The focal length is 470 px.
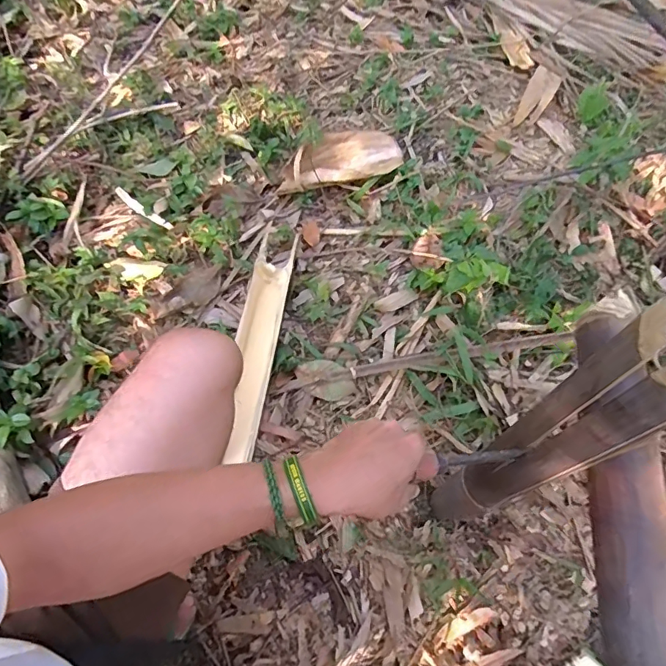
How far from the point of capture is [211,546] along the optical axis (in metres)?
0.355

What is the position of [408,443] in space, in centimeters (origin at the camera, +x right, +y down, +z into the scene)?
(6.8, 9.9, 42.6)

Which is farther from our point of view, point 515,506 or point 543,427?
point 515,506

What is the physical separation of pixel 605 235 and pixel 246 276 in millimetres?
798

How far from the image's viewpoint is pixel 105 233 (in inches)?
39.67

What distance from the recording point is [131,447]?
477 millimetres

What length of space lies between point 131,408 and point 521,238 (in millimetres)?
913

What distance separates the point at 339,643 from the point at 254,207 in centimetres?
83.5

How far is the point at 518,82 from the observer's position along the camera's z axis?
1313 mm

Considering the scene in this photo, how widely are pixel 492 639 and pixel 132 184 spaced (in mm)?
1097

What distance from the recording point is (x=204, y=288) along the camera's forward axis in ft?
3.130

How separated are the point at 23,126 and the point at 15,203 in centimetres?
22.2

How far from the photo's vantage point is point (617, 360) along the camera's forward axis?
37.9 centimetres

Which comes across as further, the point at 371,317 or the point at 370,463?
the point at 371,317

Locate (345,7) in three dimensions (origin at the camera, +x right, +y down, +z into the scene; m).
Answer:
(0.037, -0.996, 1.454)

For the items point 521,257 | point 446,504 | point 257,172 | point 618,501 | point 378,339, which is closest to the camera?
point 618,501

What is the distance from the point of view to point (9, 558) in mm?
306

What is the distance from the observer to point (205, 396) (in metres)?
0.500

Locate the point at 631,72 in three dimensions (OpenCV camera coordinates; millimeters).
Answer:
(852, -743, 1357)

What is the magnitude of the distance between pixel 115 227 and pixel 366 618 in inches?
34.95

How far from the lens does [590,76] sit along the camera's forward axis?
1340 millimetres

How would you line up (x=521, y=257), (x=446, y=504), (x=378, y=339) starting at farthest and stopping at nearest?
(x=521, y=257), (x=378, y=339), (x=446, y=504)

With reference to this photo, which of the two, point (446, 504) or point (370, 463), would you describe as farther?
point (446, 504)
